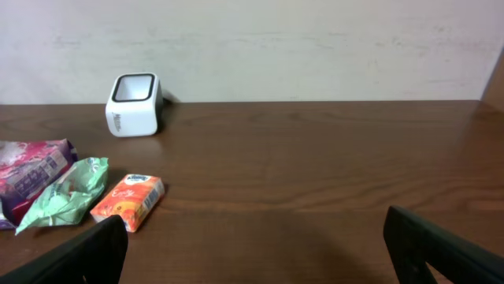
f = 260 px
Seen from the wrist camera, the scanner is offset from the fingertips by 8.2 inches to the left.
Projected onto the approach axis, the distance from the fingertips to the scanner comes to 14.6 inches.
